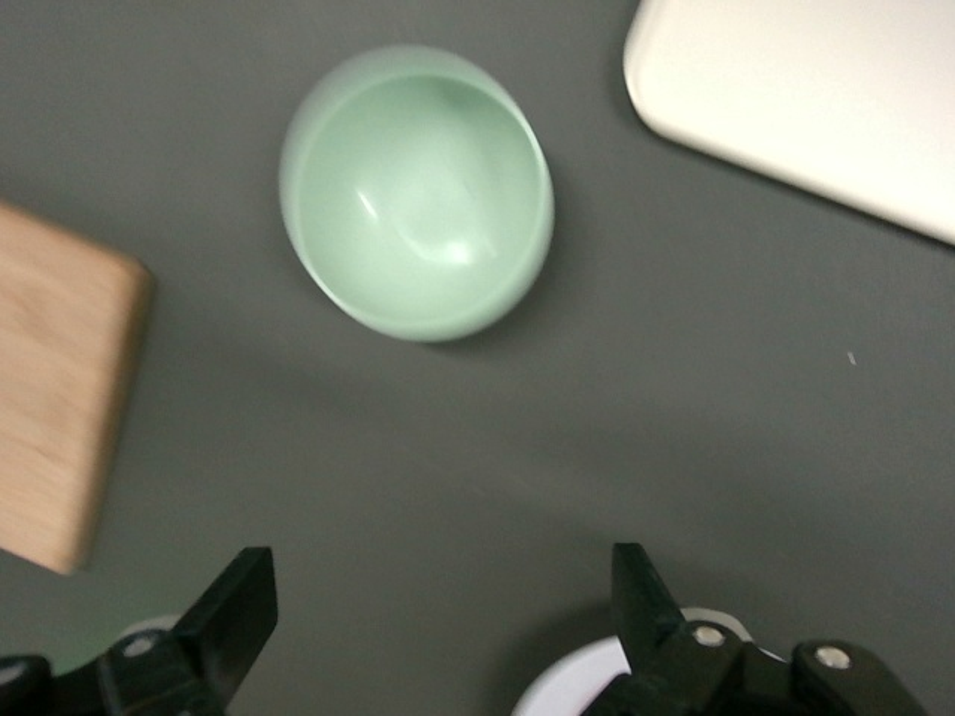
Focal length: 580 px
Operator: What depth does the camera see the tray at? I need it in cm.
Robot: 30.0cm.
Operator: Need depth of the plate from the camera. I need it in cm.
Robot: 37.2cm.
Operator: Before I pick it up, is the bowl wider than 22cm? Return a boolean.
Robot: False
